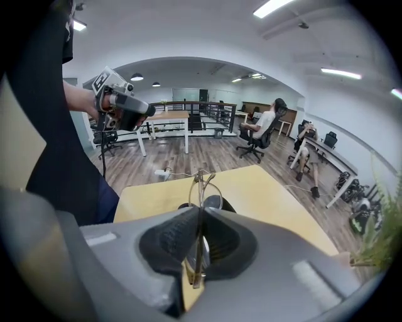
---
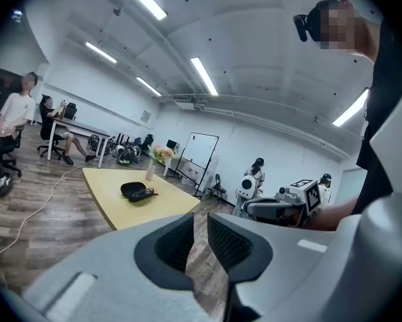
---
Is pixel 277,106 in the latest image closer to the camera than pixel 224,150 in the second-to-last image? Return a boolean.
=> false
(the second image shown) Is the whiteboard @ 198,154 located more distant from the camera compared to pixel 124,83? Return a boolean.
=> false
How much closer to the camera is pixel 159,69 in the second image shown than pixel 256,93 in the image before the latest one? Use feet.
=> 5.0
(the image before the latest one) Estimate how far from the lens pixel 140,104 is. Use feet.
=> 0.5
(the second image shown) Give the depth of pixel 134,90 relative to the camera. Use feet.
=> 13.2
